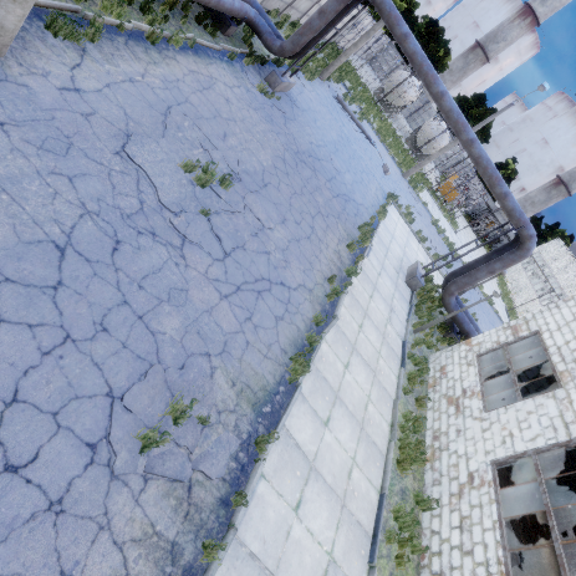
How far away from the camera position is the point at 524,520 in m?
13.5

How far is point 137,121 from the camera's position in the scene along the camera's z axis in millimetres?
8390

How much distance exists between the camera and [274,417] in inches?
293

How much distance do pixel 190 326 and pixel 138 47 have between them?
24.5ft

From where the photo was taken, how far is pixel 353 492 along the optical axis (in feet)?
26.7

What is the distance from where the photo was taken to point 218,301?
772cm

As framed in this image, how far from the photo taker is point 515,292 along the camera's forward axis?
44425mm

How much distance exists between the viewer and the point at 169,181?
27.0ft

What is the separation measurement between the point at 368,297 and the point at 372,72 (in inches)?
1802

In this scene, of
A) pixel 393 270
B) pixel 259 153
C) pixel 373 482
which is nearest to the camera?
pixel 373 482

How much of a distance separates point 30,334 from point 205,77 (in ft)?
31.8

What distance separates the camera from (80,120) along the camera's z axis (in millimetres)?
7187

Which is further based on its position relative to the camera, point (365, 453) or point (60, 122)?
point (365, 453)

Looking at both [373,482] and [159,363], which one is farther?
[373,482]

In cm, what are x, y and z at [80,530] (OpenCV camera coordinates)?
(-218, 255, 451)

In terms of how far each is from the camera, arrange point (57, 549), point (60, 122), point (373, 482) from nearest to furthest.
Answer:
point (57, 549)
point (60, 122)
point (373, 482)

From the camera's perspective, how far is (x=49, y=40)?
296 inches

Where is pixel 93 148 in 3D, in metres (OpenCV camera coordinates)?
(-3.41, -2.48, 7.12)

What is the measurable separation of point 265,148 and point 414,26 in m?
50.2

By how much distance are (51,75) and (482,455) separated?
12316mm

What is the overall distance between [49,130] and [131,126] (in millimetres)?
1880

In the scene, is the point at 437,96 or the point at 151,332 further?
the point at 437,96

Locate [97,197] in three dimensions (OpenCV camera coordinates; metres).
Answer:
(-3.12, -1.52, 6.69)
